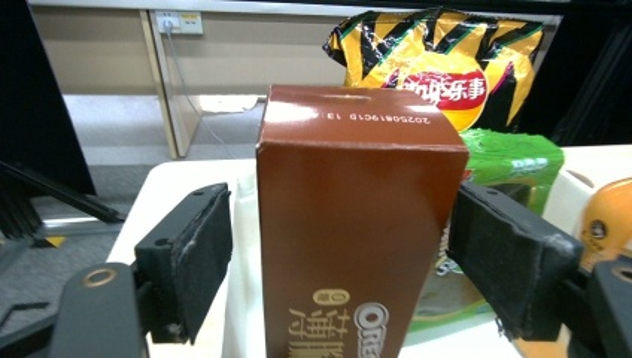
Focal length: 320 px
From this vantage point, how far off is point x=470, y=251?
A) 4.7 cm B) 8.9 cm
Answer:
B
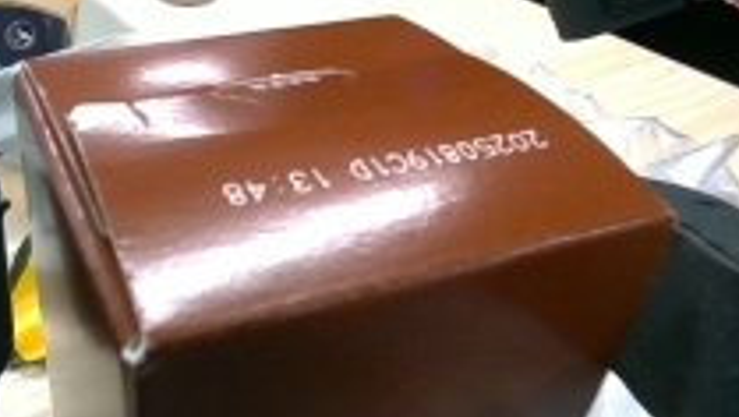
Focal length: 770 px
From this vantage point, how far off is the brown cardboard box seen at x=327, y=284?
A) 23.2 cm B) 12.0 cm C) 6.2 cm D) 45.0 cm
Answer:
C
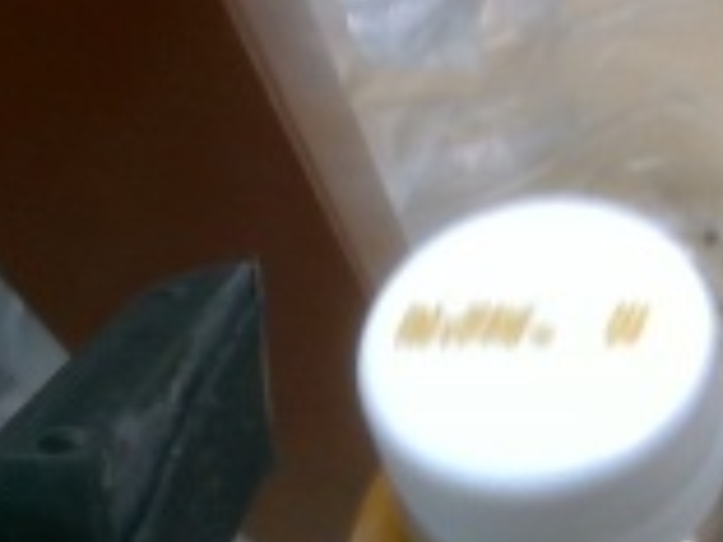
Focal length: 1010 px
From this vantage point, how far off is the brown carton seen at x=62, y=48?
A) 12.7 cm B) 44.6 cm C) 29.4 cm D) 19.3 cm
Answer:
A
